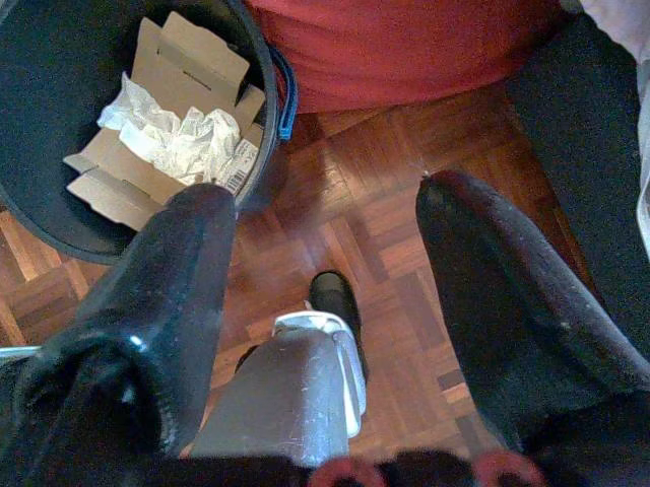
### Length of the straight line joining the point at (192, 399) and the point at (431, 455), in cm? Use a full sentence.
The Euclidean distance from the point at (192, 399) to the point at (431, 455) measures 3.9 centimetres.

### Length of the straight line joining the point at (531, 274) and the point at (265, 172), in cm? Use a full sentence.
The Euclidean distance from the point at (531, 274) to the point at (265, 172) measures 33.1 centimetres.

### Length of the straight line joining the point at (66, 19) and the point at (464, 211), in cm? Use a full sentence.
The Euclidean distance from the point at (66, 19) to the point at (464, 211) measures 49.7 centimetres.

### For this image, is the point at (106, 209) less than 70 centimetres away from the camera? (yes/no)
yes

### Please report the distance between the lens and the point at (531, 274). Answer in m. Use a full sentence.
Measured from the camera, the point at (531, 274) is 0.062 metres away.

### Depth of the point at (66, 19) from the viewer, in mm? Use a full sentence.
Looking through the camera, the point at (66, 19) is about 418 millimetres away.

